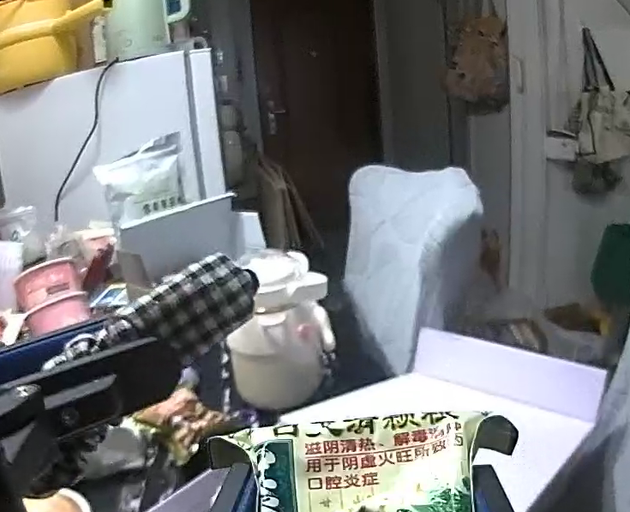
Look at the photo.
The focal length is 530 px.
Is there a green crinkled packet in this image?
yes
